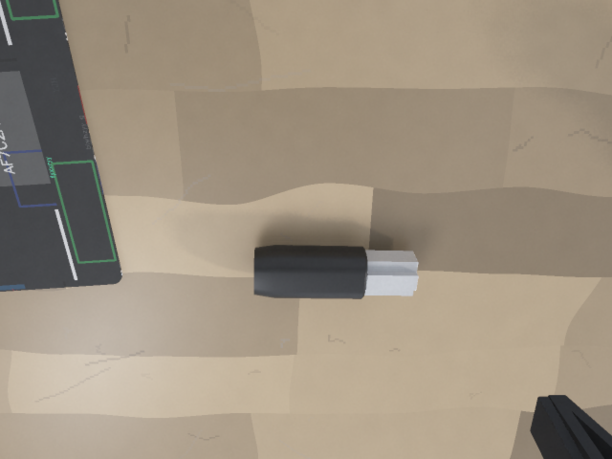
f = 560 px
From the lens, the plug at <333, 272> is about 158 millimetres away.
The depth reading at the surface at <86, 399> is 191 millimetres.
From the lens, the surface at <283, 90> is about 146 millimetres away.
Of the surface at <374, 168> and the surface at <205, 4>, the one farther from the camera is the surface at <374, 168>.
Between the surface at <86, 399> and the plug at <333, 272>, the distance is 100 millimetres.
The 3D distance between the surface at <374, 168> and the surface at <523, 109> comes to 43 millimetres.
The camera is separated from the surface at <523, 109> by 152 millimetres.
